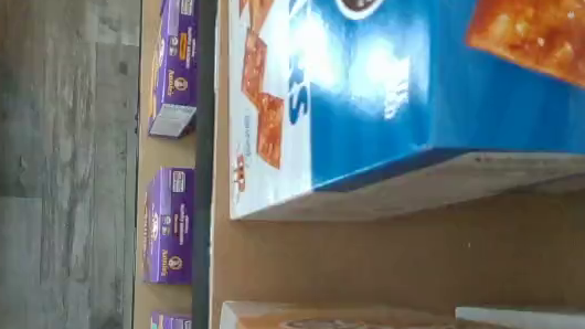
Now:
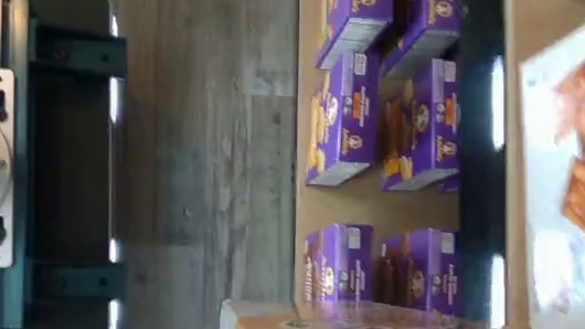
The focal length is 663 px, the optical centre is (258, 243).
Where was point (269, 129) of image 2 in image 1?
[115, 79]
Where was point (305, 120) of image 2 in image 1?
[147, 69]
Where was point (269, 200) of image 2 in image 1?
[114, 153]
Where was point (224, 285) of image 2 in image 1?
[65, 240]
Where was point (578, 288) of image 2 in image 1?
[249, 160]
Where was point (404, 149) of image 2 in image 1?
hidden
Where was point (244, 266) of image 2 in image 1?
[86, 220]
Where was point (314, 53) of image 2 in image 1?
[157, 0]
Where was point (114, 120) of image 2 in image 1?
out of view
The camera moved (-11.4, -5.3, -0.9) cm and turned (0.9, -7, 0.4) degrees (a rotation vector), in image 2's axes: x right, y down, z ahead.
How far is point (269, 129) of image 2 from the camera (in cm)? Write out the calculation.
In image 1: (115, 79)
Lens distortion: small
With the camera's turn undone = (115, 79) rotated by (-0.9, 7, -0.4) degrees = (197, 94)
Disparity in x = 197 − 269 = -72 px
Pixels from centre = 197 − 258 = -61 px
Depth = (focal length × move right − pixels from centre × move ahead) / disparity = (663 × (-11.4) − (-61) × (-0.9)) / (-72) = (-7558.2 − 54.9) / (-72) = -7613.1 / (-72) = 105.7 cm
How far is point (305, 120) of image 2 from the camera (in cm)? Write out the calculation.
In image 1: (147, 69)
Lens distortion: small
With the camera's turn undone = (147, 69) rotated by (-0.9, 7, -0.4) degrees = (228, 83)
Disparity in x = 228 − 305 = -77 px
Pixels from centre = 228 − 258 = -30 px
Depth = (focal length × move right − pixels from centre × move ahead) / disparity = (663 × (-11.4) − (-30) × (-0.9)) / (-77) = (-7558.2 − 27) / (-77) = -7585.2 / (-77) = 98.5 cm
